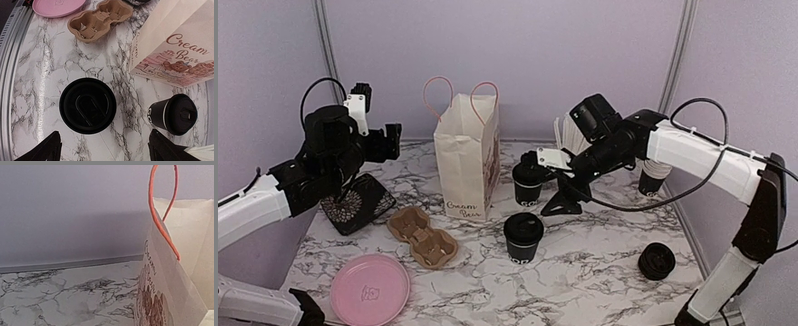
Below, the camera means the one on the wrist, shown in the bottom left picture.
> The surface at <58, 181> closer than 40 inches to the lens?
Yes.
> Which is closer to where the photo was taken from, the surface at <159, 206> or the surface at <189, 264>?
surface at <159, 206>
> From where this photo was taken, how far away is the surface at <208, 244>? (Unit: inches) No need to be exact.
14
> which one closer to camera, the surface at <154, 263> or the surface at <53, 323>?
surface at <154, 263>
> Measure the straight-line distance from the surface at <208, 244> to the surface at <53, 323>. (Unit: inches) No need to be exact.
13
